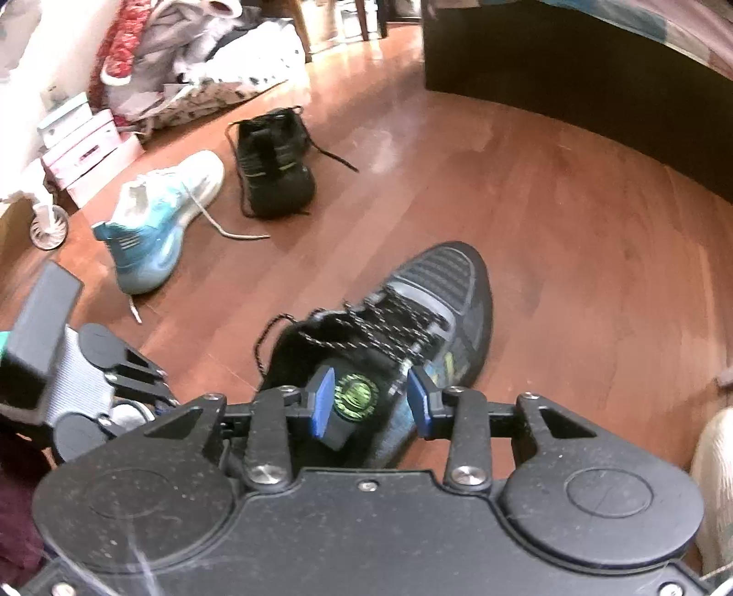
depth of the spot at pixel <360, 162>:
19 in
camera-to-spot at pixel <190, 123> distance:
29 in
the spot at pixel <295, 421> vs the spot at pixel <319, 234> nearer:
the spot at pixel <295, 421>
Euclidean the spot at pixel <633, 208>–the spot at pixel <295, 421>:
20 in
